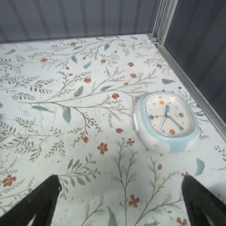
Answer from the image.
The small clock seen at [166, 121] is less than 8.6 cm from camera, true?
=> No.
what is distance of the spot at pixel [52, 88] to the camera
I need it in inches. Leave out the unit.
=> 10.6
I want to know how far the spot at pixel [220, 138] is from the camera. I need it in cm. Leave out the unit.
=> 21.0
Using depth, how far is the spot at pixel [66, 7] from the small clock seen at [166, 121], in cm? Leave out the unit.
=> 38.5
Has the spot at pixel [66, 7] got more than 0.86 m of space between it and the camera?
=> No.
